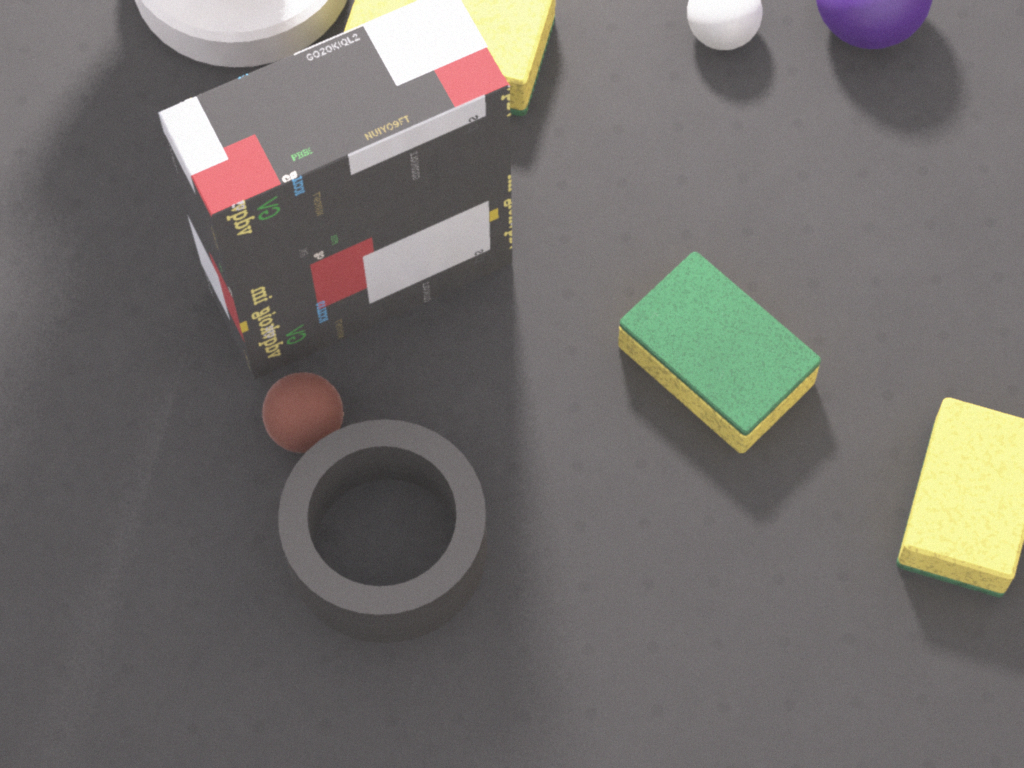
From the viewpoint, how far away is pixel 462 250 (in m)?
1.281

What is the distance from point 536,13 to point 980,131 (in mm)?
261

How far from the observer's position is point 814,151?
135.2cm

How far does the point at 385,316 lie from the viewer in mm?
1307

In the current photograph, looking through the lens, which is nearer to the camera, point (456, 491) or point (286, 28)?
point (456, 491)

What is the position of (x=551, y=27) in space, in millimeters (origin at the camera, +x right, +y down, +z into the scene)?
(23, -206, 1380)

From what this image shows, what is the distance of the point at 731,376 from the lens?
4.145 ft

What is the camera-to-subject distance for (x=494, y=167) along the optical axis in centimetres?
121.5

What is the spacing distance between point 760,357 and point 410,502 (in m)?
0.201

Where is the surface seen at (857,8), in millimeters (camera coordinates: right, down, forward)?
(192, -209, 1329)

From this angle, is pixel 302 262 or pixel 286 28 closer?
pixel 302 262

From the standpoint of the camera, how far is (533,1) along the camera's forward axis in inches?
53.07

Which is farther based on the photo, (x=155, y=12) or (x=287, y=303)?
(x=155, y=12)

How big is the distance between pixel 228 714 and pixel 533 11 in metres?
0.428

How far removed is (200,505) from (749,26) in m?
0.409

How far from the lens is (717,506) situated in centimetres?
126.8

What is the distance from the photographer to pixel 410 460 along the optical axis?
4.079 ft
